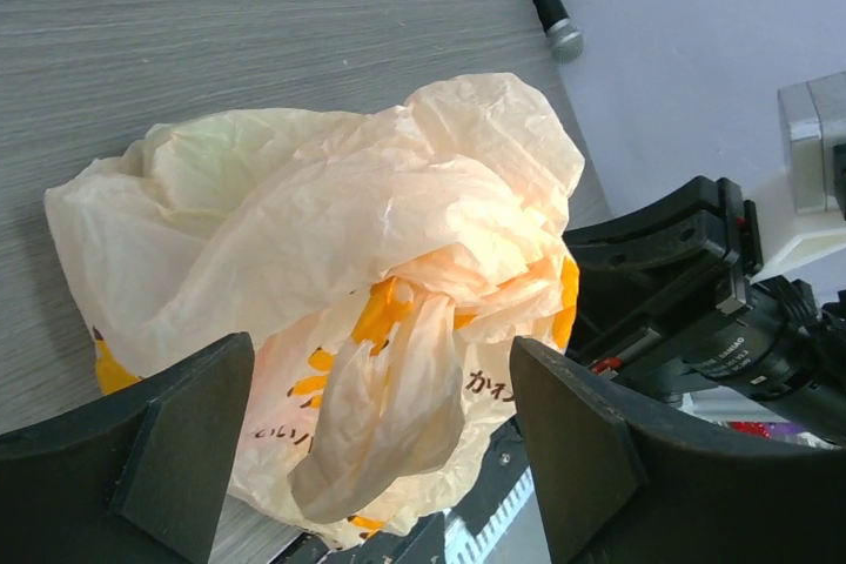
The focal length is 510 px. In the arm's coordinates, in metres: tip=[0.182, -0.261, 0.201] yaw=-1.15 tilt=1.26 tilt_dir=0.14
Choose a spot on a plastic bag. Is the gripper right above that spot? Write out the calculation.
Plastic bag: pixel (342, 234)
Going straight down, the gripper lands at: (360, 349)
Error right in the picture ≈ -0.012 m
Error up in the picture ≈ 0.033 m
Picture right, in the arm's axes = (cos(yaw), sin(yaw)) = (cos(-1.15), sin(-1.15)) = (0.408, -0.913)
Picture up, in the arm's axes = (-sin(yaw), cos(yaw)) = (0.913, 0.408)
Move = error right × picture right + error up × picture up = -0.012 × (0.408, -0.913) + 0.033 × (0.913, 0.408) = (0.025, 0.024) m
New position = tip + move = (0.182, -0.261) + (0.025, 0.024) = (0.207, -0.237) m
Distance to move = √(0.025² + 0.024²) = 0.035 m
Lined up (within 0.02 m)? 0.035 ≥ 0.02, so no
